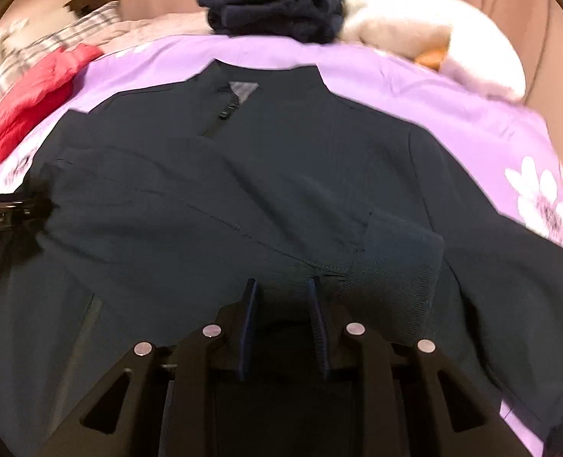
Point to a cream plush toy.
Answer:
(422, 34)

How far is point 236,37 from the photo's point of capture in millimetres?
335

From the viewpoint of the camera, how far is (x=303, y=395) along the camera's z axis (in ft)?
0.340

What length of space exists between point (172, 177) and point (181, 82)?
0.222 m

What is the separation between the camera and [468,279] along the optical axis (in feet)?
0.424

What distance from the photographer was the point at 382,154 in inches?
7.46

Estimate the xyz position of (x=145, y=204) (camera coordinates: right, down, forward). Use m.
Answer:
(-0.100, -0.018, 0.154)

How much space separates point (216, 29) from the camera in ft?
1.279

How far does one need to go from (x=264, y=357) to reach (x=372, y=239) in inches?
3.79

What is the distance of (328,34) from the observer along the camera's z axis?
30.5cm

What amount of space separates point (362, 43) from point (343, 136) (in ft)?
1.237

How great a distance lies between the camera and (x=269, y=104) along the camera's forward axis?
24.2cm

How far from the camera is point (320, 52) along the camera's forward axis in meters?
0.321

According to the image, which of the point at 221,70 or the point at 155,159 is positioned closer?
the point at 155,159

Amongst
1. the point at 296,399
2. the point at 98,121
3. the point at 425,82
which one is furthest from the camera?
the point at 425,82

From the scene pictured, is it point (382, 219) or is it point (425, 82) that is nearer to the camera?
point (382, 219)

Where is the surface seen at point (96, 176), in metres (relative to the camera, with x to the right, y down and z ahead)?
(-0.176, -0.049, 0.169)

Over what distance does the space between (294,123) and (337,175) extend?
0.082 meters
